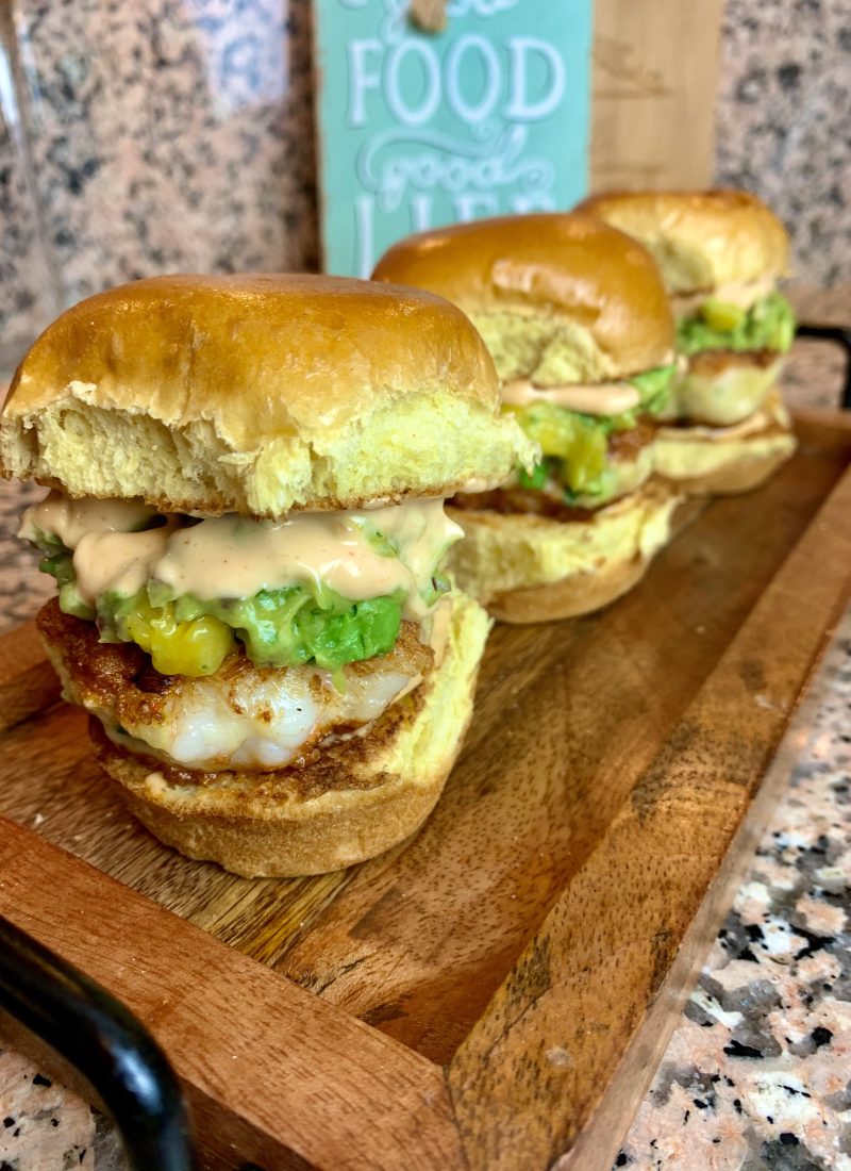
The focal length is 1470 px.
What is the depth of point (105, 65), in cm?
42.7
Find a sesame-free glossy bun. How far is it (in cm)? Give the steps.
Pixel: (547, 293)
Opposite edges: (389, 248), (671, 332)
Span in the image = sqrt((671 - 389)**2 + (332 - 248)**2) = 294 px
Physical span ~ 6.5 cm
Distance from the camera = focal length * physical span / span in the image = 1470 * 6.5 / 294 = 32.5 cm
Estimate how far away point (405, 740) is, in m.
0.264
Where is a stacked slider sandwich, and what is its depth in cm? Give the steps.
Pixel: (563, 400)
Opposite edges: (543, 214), (581, 611)
Span in the image = sqrt((581 - 543)**2 + (611 - 214)**2) = 399 px
Physical span ~ 9.0 cm
Distance from the camera = focal length * physical span / span in the image = 1470 * 9.0 / 399 = 33.2 cm
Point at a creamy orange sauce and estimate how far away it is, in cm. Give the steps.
Pixel: (256, 550)
Opposite edges: (24, 533), (443, 550)
Span in the image = sqrt((443 - 24)**2 + (550 - 533)**2) = 419 px
Physical span ~ 7.1 cm
Distance from the camera = focal length * physical span / span in the image = 1470 * 7.1 / 419 = 24.9 cm
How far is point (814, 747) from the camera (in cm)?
29.3
